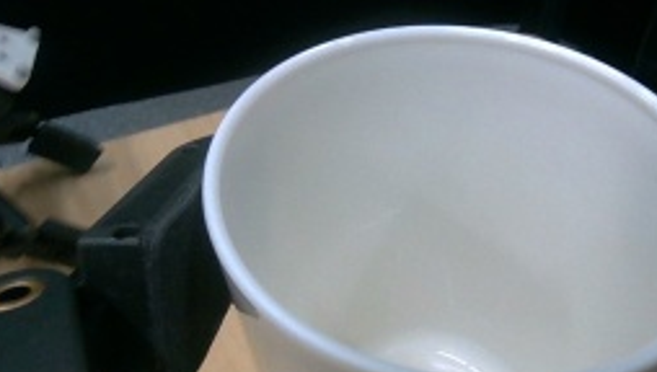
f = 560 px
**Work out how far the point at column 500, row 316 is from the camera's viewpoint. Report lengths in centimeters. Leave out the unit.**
13.7

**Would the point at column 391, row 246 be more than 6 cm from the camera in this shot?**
Yes

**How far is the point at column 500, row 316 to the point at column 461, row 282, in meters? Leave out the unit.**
0.012

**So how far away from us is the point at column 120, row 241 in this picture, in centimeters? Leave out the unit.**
6.8

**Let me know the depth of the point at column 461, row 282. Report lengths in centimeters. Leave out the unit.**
14.0

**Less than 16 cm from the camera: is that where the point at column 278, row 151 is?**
Yes

